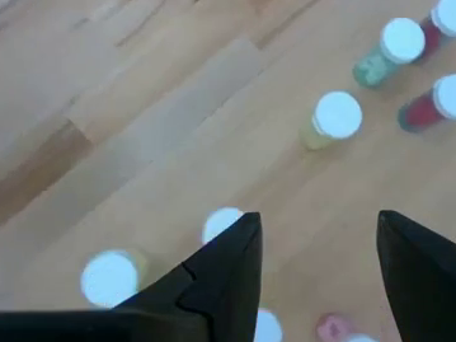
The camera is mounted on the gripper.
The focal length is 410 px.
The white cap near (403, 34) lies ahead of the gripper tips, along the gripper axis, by 6 in.
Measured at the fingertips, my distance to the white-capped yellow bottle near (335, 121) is 5 in.
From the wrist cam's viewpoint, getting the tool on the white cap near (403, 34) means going up.
